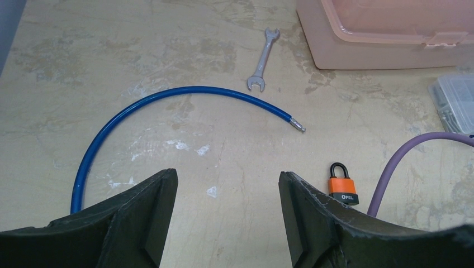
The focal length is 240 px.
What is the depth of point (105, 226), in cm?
7.0
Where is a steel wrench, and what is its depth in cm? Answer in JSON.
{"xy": [255, 79], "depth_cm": 46.4}
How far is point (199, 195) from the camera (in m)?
0.371
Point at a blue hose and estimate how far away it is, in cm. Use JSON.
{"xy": [155, 97], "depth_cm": 41.2}
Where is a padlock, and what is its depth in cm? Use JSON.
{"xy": [341, 185], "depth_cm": 39.4}
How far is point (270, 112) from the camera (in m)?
0.446
